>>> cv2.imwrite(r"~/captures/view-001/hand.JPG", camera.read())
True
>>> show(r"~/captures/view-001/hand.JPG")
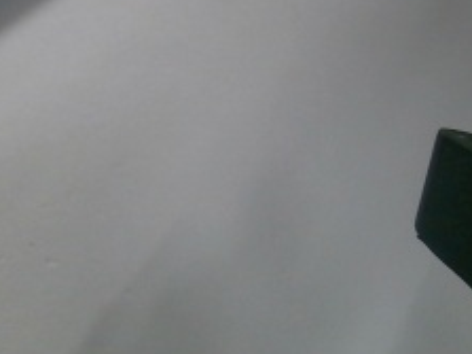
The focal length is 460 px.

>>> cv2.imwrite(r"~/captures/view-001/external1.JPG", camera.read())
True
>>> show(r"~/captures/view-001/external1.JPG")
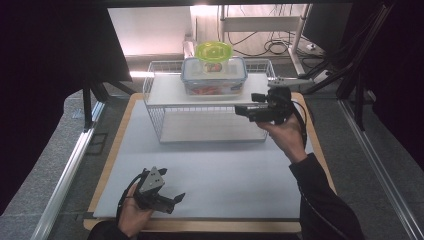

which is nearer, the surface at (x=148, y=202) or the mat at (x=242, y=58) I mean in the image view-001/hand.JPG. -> the surface at (x=148, y=202)
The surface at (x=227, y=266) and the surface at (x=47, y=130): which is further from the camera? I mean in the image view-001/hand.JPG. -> the surface at (x=47, y=130)
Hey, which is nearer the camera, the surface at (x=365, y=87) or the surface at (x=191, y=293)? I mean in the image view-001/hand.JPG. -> the surface at (x=191, y=293)
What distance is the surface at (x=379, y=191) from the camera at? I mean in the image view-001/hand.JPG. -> roughly 172 mm
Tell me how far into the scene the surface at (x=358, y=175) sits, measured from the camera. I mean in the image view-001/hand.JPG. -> roughly 175 mm
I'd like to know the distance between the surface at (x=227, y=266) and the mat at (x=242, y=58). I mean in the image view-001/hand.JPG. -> roughly 97 mm
